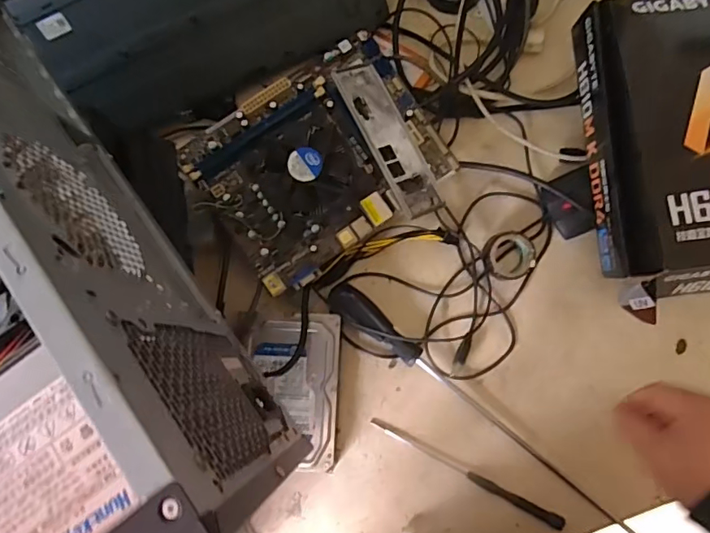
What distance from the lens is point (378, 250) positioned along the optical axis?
20.12 inches

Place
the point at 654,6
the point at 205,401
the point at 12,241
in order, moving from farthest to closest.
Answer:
the point at 654,6
the point at 205,401
the point at 12,241

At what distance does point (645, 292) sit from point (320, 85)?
1.067 feet

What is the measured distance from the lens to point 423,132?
492mm

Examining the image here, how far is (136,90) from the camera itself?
0.504 m

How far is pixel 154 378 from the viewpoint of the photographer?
0.198m

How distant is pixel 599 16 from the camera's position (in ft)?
1.345

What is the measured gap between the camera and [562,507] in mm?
462

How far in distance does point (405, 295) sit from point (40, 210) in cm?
35.3

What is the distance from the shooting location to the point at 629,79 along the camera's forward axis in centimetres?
39.7

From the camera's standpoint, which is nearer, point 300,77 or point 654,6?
point 654,6

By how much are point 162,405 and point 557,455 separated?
400mm

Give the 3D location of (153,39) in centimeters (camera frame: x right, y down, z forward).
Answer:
(-19.0, -21.4, 48.6)

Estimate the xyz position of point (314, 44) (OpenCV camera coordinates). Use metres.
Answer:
(-0.040, -0.223, 0.517)

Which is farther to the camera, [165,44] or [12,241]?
[165,44]

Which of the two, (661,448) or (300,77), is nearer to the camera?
(661,448)

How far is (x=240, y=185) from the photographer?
19.25 inches

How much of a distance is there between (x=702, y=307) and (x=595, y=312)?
0.093 meters

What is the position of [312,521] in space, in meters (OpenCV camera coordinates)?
(-0.040, 0.240, 0.485)

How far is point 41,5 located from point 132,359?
0.399 meters

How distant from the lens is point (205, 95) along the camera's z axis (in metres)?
0.532

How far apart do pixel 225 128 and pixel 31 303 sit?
34.3cm

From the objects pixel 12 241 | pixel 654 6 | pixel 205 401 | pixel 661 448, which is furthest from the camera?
pixel 654 6
